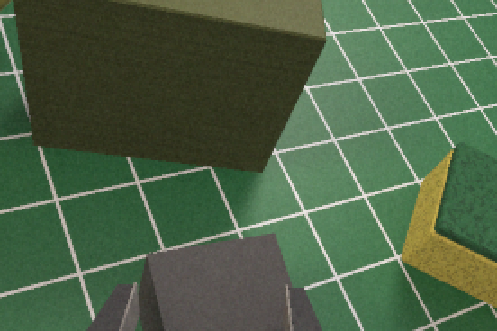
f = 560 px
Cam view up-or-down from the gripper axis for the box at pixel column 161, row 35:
Up.
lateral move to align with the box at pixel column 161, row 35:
2 cm to the left.
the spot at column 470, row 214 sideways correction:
11 cm to the right.
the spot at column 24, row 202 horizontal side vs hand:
Left.
